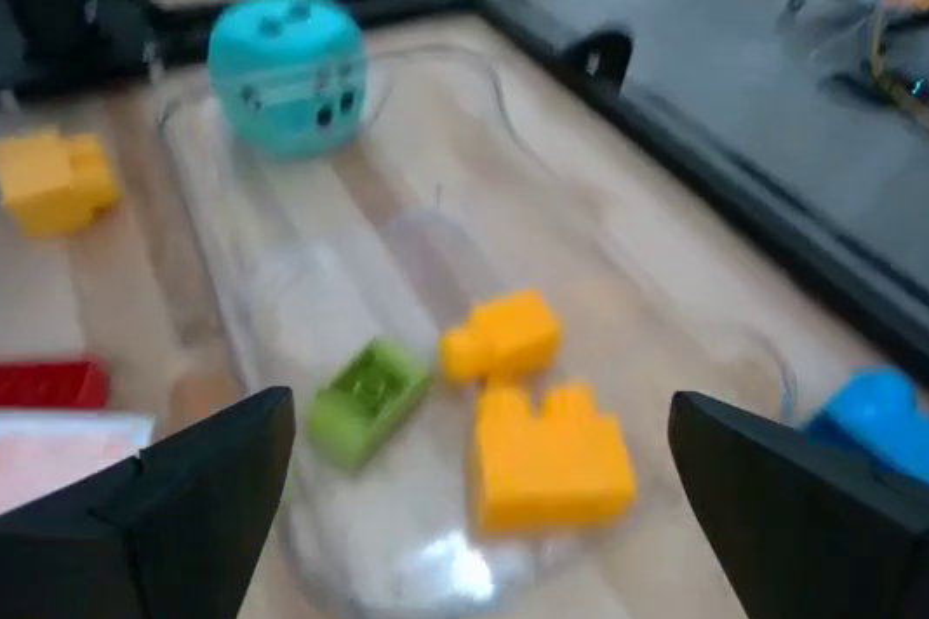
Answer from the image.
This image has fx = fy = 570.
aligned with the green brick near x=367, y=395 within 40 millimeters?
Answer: No
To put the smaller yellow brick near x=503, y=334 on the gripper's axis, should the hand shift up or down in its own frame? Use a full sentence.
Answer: In the gripper's own frame, the vertical direction toward the smaller yellow brick near x=503, y=334 is down.
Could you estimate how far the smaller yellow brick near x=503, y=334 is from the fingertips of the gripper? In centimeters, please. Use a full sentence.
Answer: Right now, the smaller yellow brick near x=503, y=334 is 17.1 centimeters from the gripper tips.
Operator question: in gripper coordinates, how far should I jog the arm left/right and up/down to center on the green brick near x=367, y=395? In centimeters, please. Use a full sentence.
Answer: The alignment correction needed for the green brick near x=367, y=395 in gripper coordinates is 4.1 centimeters to the left and 7.2 centimeters down.
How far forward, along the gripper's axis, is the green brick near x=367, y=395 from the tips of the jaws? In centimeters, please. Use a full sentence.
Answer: The fingertips would draw level with the green brick near x=367, y=395 after a forward move of 13.7 centimeters.
